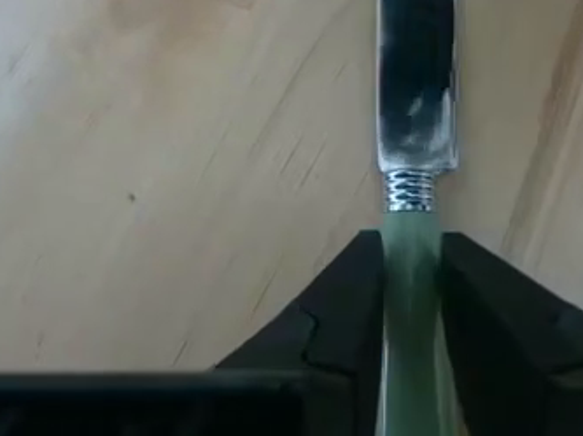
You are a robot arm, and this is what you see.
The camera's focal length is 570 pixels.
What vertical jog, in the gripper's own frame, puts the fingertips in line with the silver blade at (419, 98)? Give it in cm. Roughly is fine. up 3 centimeters
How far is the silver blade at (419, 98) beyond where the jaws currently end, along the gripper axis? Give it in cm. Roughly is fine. around 2 centimeters
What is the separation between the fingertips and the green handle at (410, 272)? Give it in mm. around 4 millimeters
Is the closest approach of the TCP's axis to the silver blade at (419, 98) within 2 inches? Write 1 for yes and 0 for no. 1
